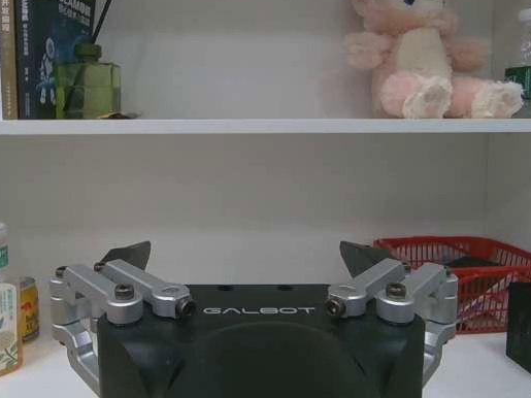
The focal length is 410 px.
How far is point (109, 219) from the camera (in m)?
0.77
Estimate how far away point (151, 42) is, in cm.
74.8
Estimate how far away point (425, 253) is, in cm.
80.2
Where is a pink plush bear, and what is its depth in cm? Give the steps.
Pixel: (410, 47)
Edge pixels: (373, 98), (455, 32)
Size in pixels = sqrt((455 - 373)**2 + (98 - 32)**2) = 105 px
Actual size ~ 18.7 cm
Depth = focal length * actual size / size in pixels = 410 * 18.7 / 105 = 73.0 cm
